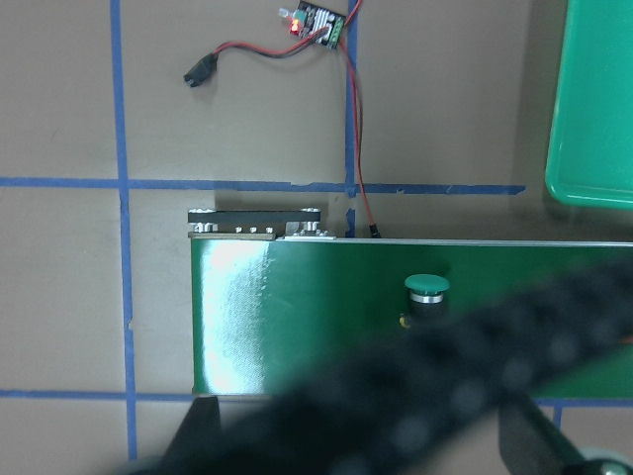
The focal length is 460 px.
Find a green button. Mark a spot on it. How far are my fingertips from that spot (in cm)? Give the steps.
Where the fingertips would meet: pixel (354, 404), depth ≈ 16.0 cm
Green button: pixel (422, 284), depth ≈ 40.7 cm
Forward = object depth − fingertip depth = 40.7 − 16.0 = 24.7 cm
Right of the fingertips ≈ 7.9 cm
Down from the fingertips ≈ -1.7 cm
Total distance = √(forward² + right² + down²) = √(24.7² + 7.9² + (-1.7)²) = 26.0 cm
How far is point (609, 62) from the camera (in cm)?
46.9
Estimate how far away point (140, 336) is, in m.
0.503
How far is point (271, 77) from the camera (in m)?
0.470
